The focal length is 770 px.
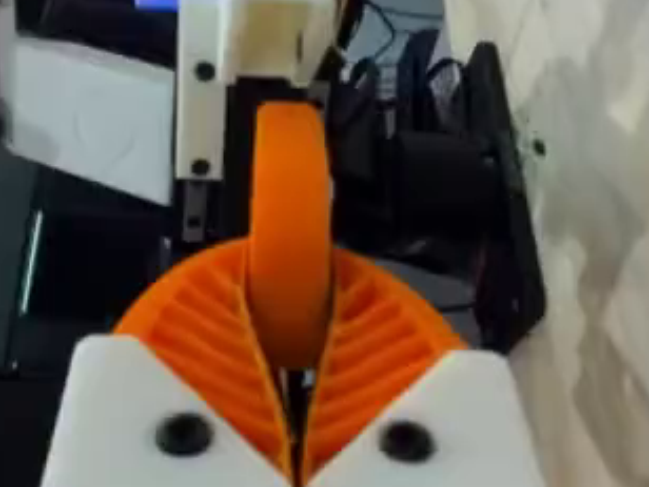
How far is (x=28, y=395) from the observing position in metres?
1.42

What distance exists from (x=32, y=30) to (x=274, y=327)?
235mm

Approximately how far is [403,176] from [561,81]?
0.325 feet

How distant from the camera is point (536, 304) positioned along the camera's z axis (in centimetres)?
41.9

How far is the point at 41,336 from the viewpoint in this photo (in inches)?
105.71

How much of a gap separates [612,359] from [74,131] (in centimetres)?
26.1

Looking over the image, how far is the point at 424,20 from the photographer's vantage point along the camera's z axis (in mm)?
2483

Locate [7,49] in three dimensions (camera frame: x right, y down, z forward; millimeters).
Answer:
(-142, -87, 337)

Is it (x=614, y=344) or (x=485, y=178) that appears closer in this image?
(x=614, y=344)

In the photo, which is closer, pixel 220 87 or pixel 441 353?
pixel 441 353

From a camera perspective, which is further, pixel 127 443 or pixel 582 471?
pixel 582 471

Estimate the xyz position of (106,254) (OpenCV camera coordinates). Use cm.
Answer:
(-80.0, 3.9, 278.2)

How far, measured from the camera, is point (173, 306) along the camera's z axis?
0.17 meters

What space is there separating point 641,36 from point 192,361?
275 millimetres

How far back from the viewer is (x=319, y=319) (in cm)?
17.9

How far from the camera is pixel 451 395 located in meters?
0.16

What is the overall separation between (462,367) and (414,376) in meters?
0.01

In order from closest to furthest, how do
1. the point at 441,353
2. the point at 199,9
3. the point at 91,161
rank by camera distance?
1. the point at 441,353
2. the point at 199,9
3. the point at 91,161

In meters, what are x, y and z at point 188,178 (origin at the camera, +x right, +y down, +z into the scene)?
(-0.056, -0.027, 0.311)

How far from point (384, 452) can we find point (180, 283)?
62 mm

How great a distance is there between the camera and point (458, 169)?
44.0 cm

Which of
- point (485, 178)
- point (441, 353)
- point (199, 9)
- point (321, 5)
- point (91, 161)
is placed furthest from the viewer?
point (485, 178)

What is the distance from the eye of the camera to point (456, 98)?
548 mm
